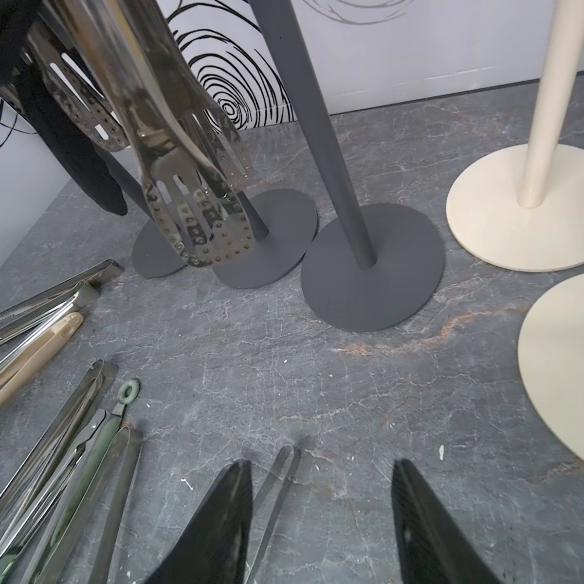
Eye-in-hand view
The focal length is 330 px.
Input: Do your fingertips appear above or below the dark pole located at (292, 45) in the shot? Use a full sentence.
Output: The fingertips appear below the dark pole located at (292, 45) in the shot.
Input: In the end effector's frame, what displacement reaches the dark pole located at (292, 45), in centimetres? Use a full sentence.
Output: The TCP reaches the dark pole located at (292, 45) after a tool-frame translation of 1.6 cm to the left, 11.8 cm up and 14.2 cm forward.
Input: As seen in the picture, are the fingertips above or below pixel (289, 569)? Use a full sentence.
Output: In the picture, the fingertips are above pixel (289, 569).
